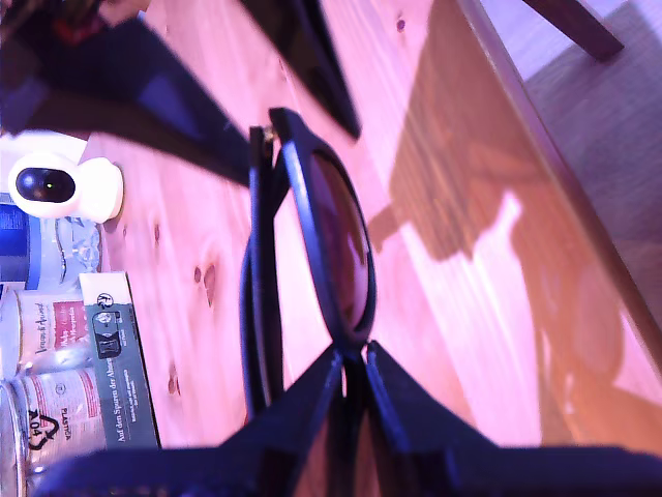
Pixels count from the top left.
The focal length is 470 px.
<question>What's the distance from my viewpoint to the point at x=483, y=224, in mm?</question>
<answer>232 mm</answer>
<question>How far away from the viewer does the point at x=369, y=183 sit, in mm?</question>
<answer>289 mm</answer>
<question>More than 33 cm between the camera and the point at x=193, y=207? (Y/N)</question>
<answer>Y</answer>
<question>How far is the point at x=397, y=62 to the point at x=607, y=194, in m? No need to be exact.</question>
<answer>0.77 m</answer>
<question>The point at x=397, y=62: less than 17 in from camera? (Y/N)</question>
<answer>Y</answer>
